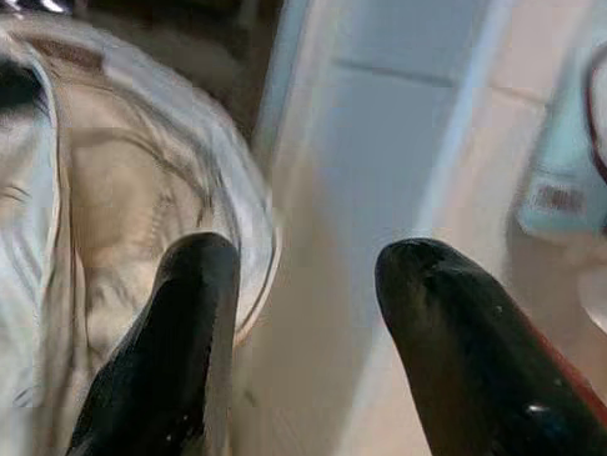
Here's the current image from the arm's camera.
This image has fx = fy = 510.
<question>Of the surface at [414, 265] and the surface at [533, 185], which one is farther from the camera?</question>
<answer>the surface at [533, 185]</answer>
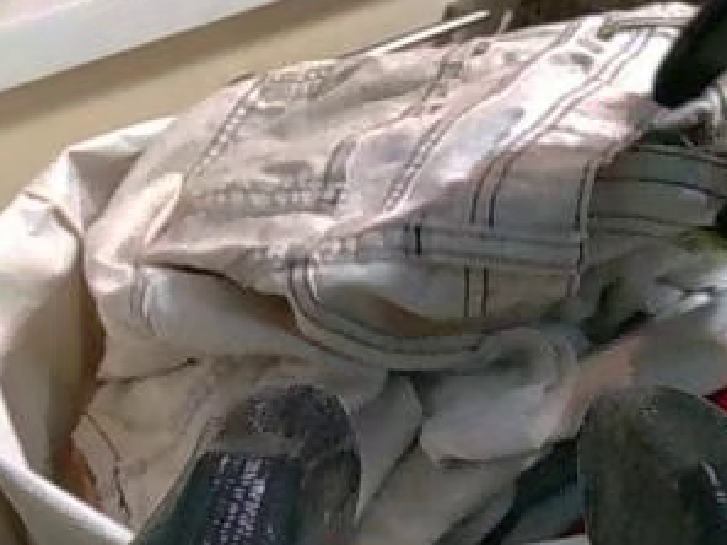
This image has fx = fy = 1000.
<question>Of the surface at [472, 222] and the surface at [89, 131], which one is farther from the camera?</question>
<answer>the surface at [89, 131]</answer>
